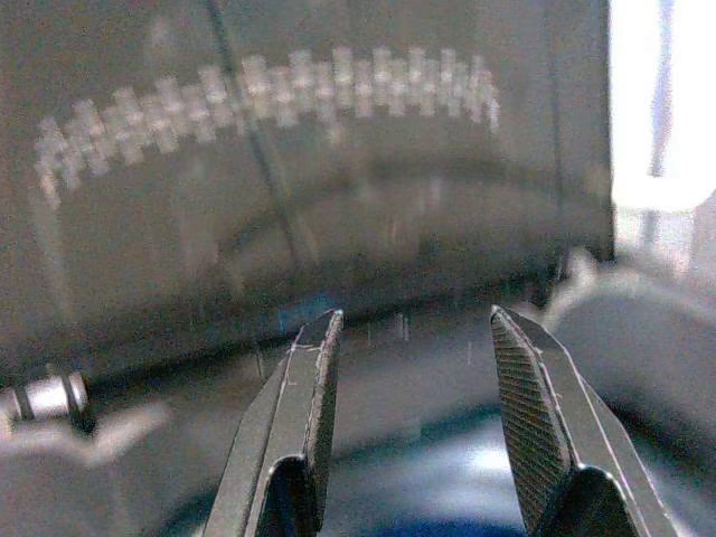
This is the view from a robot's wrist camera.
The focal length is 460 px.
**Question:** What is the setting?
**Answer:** It is a close view of a grey, molded surface with a dark, glossy panel behind it.

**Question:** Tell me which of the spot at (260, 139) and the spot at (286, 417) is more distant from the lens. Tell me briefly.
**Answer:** The spot at (260, 139).

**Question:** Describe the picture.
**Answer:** Two gripper fingers point toward a blurry dark panel with a curved row of pale marks, with a grey molded surface below and bright light at the upper right.

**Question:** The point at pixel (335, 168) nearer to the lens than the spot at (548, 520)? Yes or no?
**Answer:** no

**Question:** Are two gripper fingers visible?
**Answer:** Yes, two are visible.

